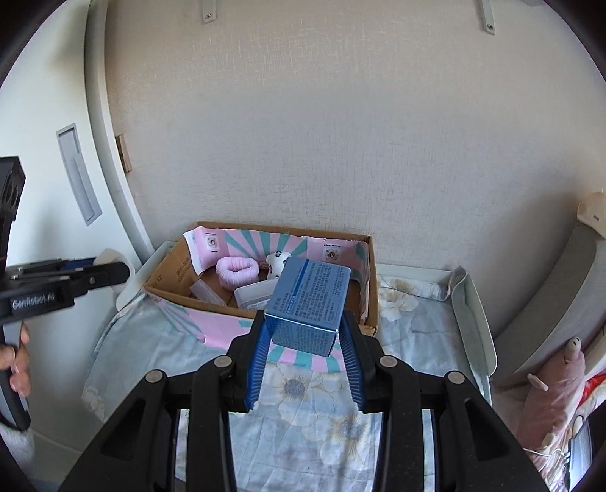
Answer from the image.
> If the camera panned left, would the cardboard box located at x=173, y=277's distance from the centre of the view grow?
no
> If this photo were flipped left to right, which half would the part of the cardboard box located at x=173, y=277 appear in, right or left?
right
